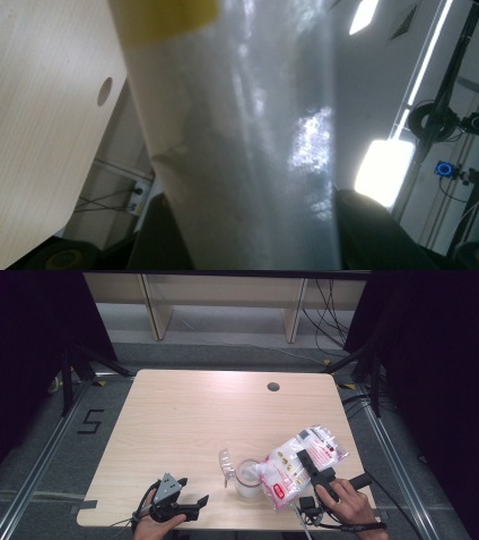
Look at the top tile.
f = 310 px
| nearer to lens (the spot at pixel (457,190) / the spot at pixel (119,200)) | The spot at pixel (457,190) |
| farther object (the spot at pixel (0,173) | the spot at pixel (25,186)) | The spot at pixel (25,186) |
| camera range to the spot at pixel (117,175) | 179.0 cm |
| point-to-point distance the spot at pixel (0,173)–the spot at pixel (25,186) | 7.1 cm |
